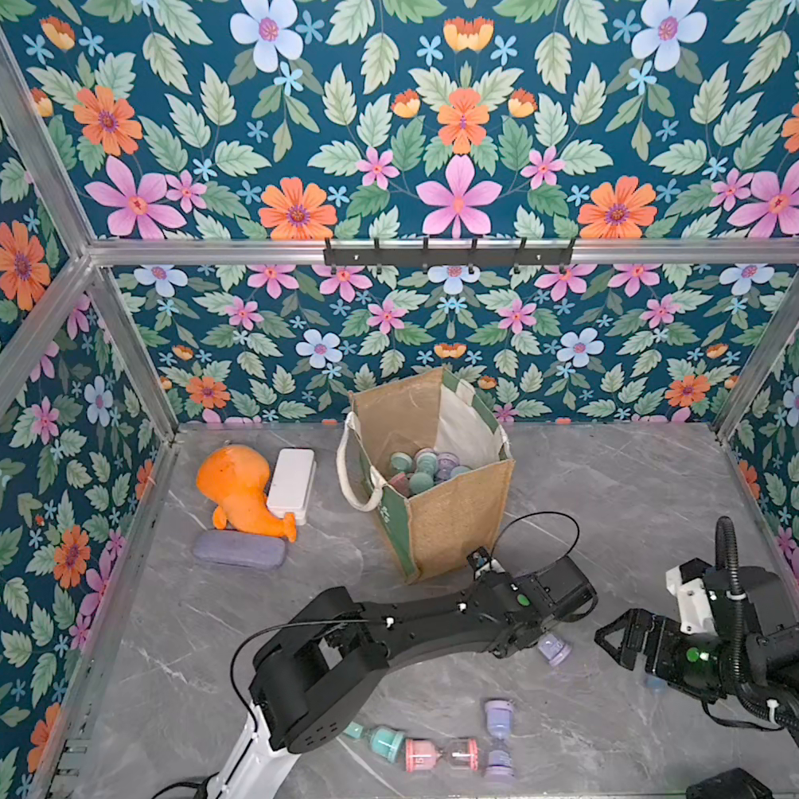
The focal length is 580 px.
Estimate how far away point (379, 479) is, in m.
0.847
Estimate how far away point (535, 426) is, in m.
1.231
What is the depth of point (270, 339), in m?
1.101
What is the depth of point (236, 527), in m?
1.041
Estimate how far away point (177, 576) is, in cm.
101.1
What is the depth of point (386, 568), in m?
1.014
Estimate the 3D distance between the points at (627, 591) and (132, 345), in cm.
99.0
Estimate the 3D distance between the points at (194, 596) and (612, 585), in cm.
71.0
